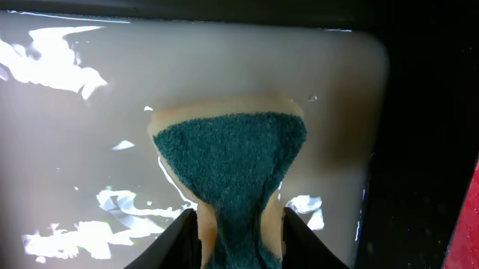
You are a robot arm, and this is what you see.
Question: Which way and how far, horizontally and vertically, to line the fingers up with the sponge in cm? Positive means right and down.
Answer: [-0.3, -3.3]

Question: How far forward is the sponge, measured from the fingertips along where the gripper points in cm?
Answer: 0.5

